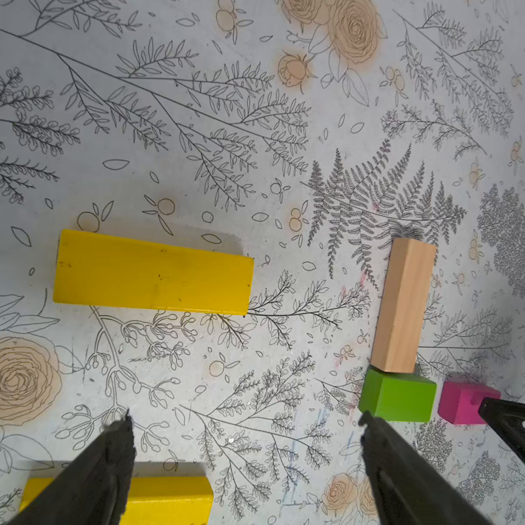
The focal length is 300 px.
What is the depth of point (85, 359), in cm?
14.2
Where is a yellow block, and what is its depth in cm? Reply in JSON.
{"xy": [110, 270], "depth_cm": 13.0}
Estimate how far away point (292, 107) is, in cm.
17.3
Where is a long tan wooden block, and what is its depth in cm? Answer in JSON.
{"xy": [404, 288], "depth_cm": 20.3}
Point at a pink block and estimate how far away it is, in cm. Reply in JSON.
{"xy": [463, 396], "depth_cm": 23.9}
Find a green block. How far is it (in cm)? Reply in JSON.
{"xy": [399, 396], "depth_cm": 20.8}
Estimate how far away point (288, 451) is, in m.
0.193
